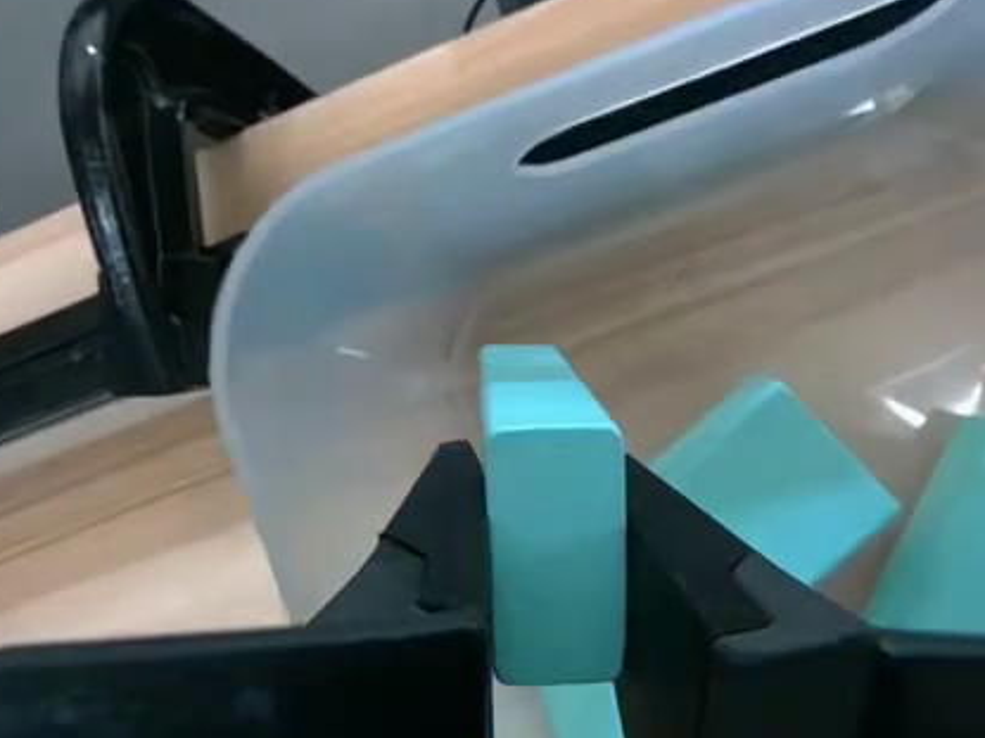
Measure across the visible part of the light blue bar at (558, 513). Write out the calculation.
Real span ~ 1.5 cm
Endpoints: (487, 517), (624, 511)
Span in pixels = sqrt((624 - 487)**2 + (517 - 511)**2) = 137 px
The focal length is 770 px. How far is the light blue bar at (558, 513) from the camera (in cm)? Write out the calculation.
Distance from the camera = focal length * real span / span in pixels = 770 * 1.5 / 137 = 8.4 cm
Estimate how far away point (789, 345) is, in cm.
15.4
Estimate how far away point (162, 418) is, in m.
0.18
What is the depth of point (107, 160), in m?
0.14
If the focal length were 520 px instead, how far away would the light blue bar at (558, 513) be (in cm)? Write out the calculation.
Distance from the camera = focal length * real span / span in pixels = 520 * 1.5 / 137 = 5.7 cm
